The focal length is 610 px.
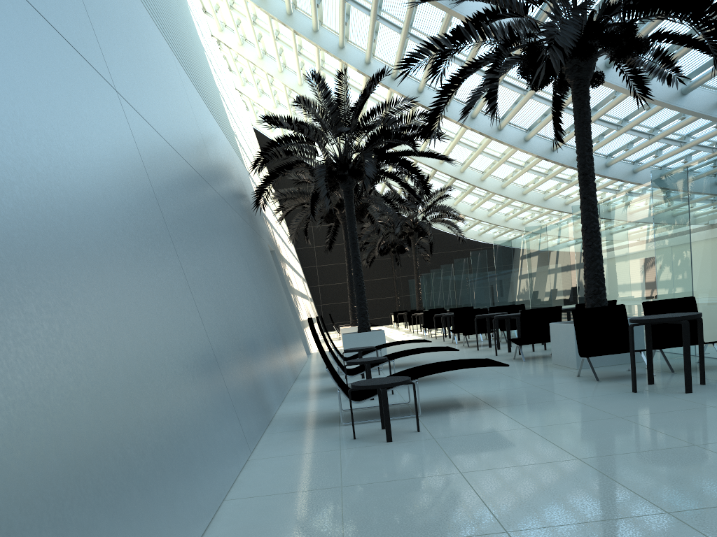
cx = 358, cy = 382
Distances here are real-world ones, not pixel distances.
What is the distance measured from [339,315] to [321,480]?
35.2 meters

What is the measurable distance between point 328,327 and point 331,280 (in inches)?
118

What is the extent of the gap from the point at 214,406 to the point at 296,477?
87 cm

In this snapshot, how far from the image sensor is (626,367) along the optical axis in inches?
329

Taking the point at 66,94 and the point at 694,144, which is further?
the point at 694,144

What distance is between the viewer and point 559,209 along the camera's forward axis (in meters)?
26.4

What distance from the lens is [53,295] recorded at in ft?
8.67

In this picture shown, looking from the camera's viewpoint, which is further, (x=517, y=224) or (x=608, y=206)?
(x=517, y=224)

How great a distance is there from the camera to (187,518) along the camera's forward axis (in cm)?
333

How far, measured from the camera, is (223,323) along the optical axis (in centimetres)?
630

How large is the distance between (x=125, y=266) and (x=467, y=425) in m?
3.33

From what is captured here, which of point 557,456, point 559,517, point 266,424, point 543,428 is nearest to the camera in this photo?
point 559,517

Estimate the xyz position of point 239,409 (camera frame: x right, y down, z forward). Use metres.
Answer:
(-1.10, 0.25, 5.61)

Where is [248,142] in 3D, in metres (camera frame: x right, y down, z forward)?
(-4.63, -10.14, 25.79)

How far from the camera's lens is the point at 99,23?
5.31 metres

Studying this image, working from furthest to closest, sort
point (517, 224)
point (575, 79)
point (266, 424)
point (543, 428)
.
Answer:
point (517, 224) → point (575, 79) → point (266, 424) → point (543, 428)

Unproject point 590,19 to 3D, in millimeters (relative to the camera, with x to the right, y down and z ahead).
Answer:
(3053, -4777, 8028)

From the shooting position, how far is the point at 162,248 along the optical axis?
190 inches

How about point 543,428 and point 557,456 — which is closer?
point 557,456

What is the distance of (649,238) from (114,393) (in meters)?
9.12

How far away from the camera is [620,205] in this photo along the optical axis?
1045cm

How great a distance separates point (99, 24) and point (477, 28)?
216 inches

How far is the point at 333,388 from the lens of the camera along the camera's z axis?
9616 mm
